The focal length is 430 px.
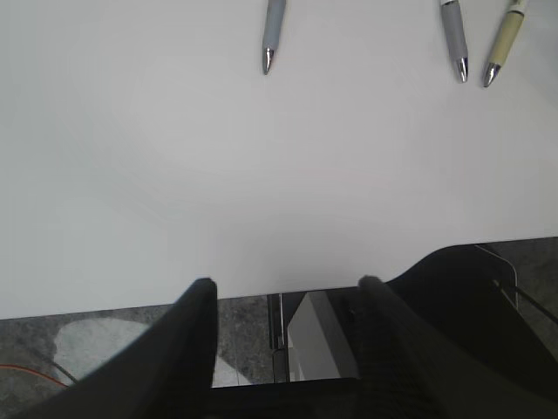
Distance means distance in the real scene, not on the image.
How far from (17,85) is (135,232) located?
0.418ft

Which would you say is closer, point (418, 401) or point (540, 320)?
point (418, 401)

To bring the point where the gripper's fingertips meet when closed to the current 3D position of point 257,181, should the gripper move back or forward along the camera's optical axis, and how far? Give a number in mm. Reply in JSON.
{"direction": "forward", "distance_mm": 191}

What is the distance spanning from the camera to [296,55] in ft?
1.008

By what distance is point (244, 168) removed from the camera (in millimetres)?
310

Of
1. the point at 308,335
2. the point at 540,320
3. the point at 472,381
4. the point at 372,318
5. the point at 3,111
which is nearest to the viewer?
the point at 472,381

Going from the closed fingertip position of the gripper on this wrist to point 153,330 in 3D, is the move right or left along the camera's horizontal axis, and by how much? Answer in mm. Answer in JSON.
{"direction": "left", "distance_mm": 28}

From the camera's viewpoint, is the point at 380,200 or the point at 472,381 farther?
the point at 380,200

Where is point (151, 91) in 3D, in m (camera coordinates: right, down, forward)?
(-0.090, -0.073, 0.303)

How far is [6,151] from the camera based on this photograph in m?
0.299

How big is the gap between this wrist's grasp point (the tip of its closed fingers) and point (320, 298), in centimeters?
75.3

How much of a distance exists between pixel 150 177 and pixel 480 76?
0.251 meters

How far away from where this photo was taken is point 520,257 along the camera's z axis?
1.146 meters

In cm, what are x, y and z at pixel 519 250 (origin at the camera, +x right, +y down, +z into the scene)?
(63.2, 14.4, 114.3)

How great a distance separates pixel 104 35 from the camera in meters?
0.298

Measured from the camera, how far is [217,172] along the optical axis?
309 millimetres

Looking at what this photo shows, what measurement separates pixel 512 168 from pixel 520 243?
0.951 metres

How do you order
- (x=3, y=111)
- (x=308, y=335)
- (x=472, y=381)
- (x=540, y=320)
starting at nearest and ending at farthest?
1. (x=472, y=381)
2. (x=3, y=111)
3. (x=308, y=335)
4. (x=540, y=320)

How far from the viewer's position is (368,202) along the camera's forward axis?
31.8 cm

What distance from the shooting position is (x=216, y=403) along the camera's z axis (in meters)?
0.300

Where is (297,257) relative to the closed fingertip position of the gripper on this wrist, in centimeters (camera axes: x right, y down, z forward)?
(1.1, 1.4, 19.7)

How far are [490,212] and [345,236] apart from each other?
0.110m

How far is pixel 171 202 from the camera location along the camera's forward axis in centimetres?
30.9

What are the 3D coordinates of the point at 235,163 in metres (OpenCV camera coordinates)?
(-0.032, -0.023, 0.310)

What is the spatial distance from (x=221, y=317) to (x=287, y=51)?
905 mm

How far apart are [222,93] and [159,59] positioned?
49 millimetres

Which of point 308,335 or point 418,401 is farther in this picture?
point 308,335
